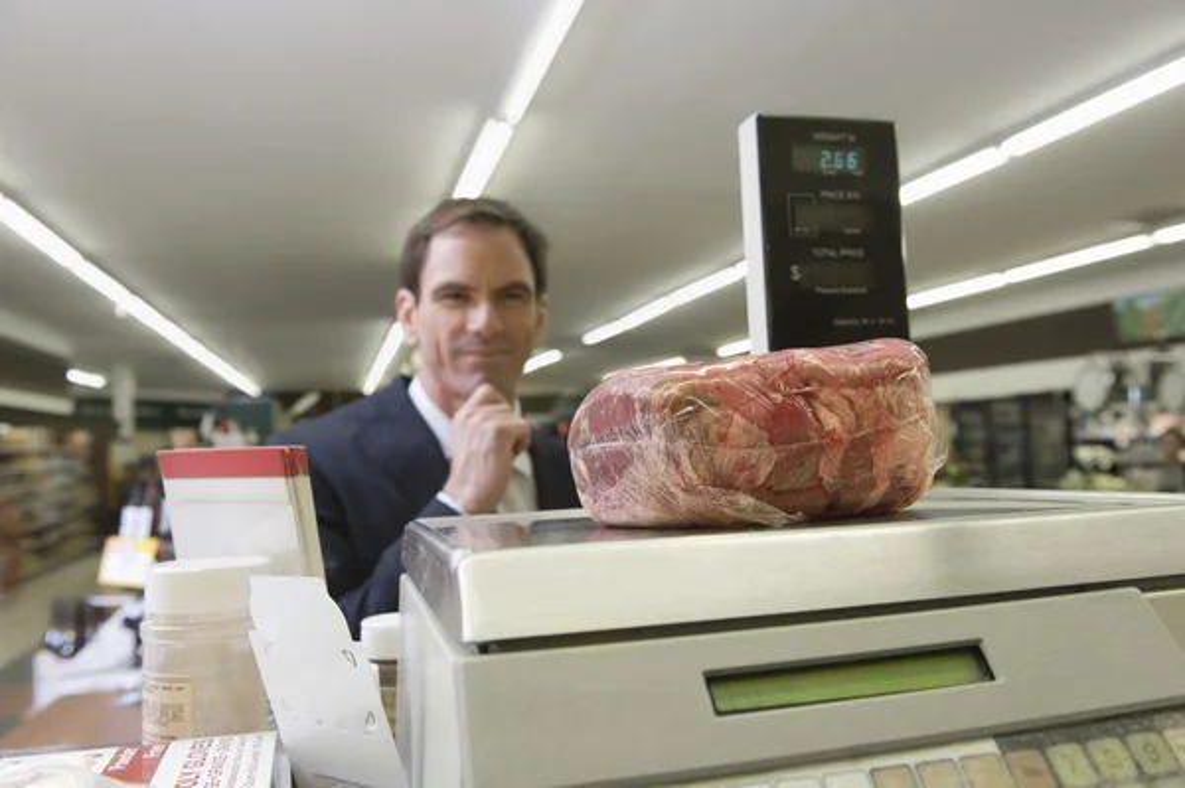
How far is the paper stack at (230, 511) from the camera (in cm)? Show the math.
Endpoints: (167, 513), (316, 514)
Physical size ≈ 10.4 cm
Size in the image = √((316 − 167)² + (514 − 513)²) = 149 px
Focal length ≈ 950 px
Depth = focal length × physical size ÷ size in the image = 950 × 10.4 ÷ 149 = 66.3 cm
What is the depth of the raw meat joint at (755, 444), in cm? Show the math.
Endpoints: (570, 467), (938, 420)
Physical size ≈ 19.3 cm
Size in the image = √((938 − 570)² + (467 − 420)²) = 371 px
Depth = focal length × physical size ÷ size in the image = 950 × 19.3 ÷ 371 = 49.4 cm
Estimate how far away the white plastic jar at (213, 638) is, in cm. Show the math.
Endpoints: (202, 559), (202, 737)
Physical size ≈ 11.0 cm
Size in the image = 737 − 559 = 178 px
Depth = focal length × physical size ÷ size in the image = 950 × 11.0 ÷ 178 = 58.7 cm
